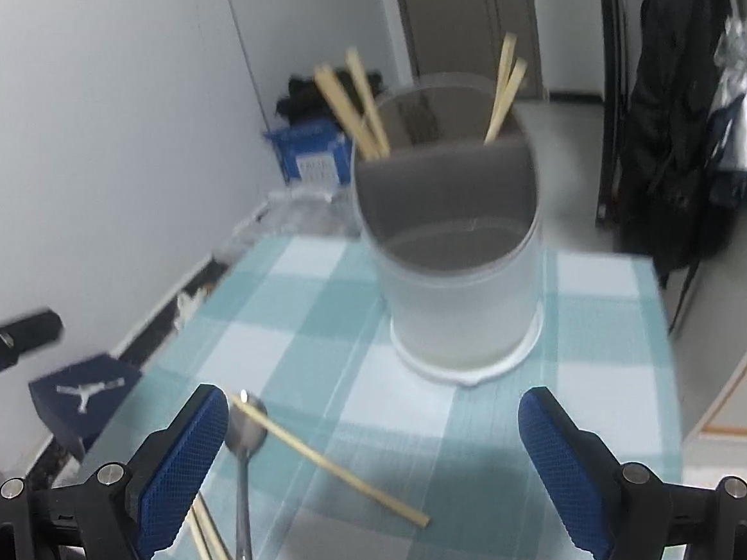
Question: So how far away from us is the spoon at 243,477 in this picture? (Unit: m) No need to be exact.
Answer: It's 0.23 m away.

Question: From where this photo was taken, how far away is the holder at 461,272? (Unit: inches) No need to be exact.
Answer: Roughly 8 in from the viewpoint.

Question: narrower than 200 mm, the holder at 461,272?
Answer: yes

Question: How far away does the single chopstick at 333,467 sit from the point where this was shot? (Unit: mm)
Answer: Around 228 mm.

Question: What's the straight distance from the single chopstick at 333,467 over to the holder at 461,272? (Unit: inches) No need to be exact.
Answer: Approximately 6 in.

